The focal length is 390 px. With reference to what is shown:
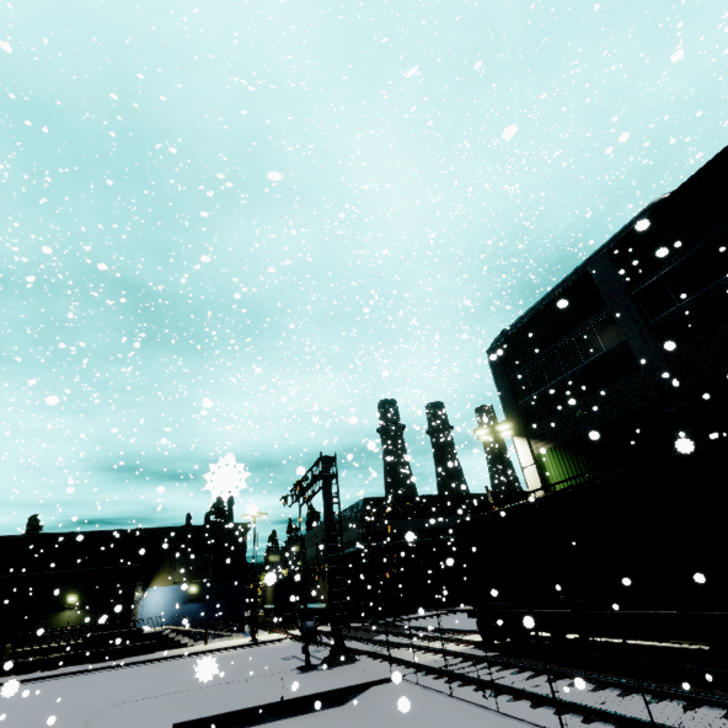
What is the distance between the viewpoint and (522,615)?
1484 cm

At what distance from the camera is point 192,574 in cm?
4232

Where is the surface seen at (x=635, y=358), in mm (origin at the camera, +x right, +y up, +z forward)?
(11385, 195, 16737)

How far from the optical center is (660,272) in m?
16.1

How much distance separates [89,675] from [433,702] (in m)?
25.8

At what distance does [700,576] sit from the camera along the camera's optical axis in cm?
360

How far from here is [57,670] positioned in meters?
26.5

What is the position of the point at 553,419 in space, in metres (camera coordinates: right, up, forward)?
(9.70, -2.91, 20.30)

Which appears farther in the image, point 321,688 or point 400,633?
point 400,633

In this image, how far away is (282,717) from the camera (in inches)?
485

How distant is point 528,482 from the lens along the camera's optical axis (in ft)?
69.7

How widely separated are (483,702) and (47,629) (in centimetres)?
3651

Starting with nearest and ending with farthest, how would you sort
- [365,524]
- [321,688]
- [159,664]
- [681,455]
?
[681,455] < [321,688] < [159,664] < [365,524]

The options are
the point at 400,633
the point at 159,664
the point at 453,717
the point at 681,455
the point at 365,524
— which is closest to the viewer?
the point at 453,717

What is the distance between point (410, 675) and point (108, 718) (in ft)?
32.4

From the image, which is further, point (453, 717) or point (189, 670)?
point (189, 670)

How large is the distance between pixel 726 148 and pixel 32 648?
48.8 metres

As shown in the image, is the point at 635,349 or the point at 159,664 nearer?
the point at 635,349

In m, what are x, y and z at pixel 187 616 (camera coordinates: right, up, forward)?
(-17.06, -24.47, 37.79)

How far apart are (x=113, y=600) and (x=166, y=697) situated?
78.1 feet

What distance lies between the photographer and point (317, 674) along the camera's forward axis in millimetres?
15481

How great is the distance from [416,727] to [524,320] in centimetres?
1888

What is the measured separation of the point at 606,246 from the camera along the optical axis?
754 inches
